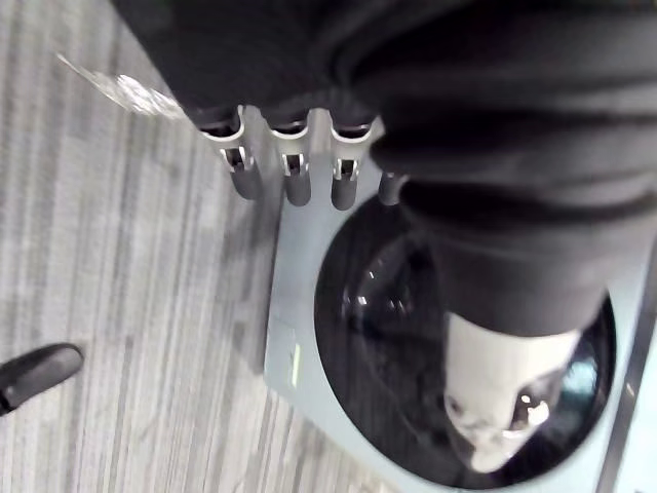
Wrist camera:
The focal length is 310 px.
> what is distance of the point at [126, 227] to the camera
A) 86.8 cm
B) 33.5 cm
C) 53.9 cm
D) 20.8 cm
C)
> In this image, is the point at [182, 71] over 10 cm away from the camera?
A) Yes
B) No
B)
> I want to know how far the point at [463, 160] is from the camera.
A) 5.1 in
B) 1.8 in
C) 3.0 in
C)
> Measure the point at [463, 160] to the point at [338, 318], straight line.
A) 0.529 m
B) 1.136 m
A)
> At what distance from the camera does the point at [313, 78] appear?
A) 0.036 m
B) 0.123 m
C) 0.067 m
C)
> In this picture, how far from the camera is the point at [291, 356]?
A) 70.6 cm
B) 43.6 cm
A)
